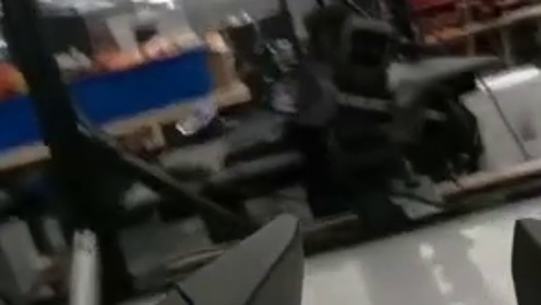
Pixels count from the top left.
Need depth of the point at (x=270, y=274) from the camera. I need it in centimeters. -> 8.1 centimeters
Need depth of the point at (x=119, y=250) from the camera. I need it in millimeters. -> 861 millimeters
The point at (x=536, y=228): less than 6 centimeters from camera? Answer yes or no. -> no
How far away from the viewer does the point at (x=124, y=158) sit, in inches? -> 33.0 inches
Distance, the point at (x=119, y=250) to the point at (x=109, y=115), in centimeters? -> 161.1 centimeters
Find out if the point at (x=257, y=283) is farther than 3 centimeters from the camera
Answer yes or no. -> yes
